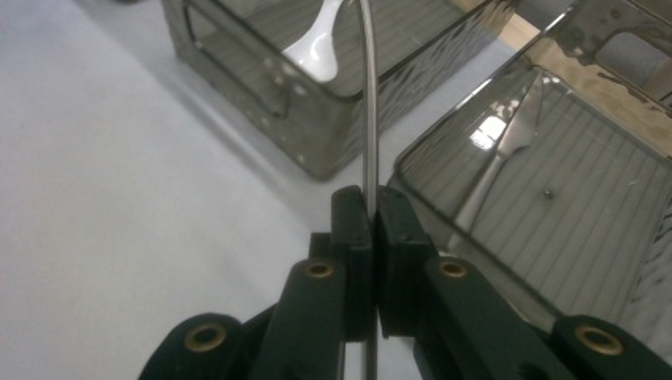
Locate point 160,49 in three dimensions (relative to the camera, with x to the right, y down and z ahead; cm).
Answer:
(-12.6, -10.1, 24.7)

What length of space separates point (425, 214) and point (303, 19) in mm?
222

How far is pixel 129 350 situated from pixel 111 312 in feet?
0.07

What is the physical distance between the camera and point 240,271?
0.18m

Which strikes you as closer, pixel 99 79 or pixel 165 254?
pixel 165 254

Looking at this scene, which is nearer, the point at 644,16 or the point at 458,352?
the point at 458,352

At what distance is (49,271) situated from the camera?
16.7 centimetres

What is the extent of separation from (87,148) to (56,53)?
8.3 cm

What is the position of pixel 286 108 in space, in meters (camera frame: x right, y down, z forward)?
(-0.026, -0.043, 0.183)

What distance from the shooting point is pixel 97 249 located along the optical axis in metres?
0.18

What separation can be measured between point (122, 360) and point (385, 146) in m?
0.19

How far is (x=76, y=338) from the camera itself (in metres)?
0.16

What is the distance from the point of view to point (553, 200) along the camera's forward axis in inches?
9.62

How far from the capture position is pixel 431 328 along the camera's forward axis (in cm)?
6.6

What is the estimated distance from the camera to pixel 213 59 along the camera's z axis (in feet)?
0.69

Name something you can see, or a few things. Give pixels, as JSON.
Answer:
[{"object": "thin metal utensil", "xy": [368, 95]}]

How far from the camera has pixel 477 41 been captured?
27.3 centimetres

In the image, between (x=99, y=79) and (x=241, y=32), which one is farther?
(x=99, y=79)
